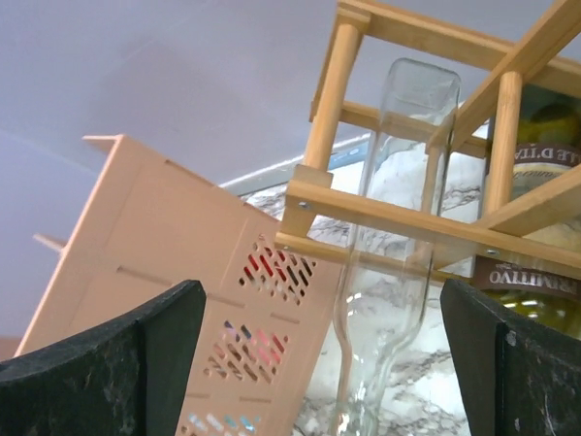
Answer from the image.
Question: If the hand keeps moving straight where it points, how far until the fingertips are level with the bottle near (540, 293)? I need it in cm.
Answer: 5.2 cm

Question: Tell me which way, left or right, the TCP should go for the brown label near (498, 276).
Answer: Right

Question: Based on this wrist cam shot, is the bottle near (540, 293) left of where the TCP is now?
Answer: No

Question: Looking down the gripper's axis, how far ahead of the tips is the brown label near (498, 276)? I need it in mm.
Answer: 67 mm

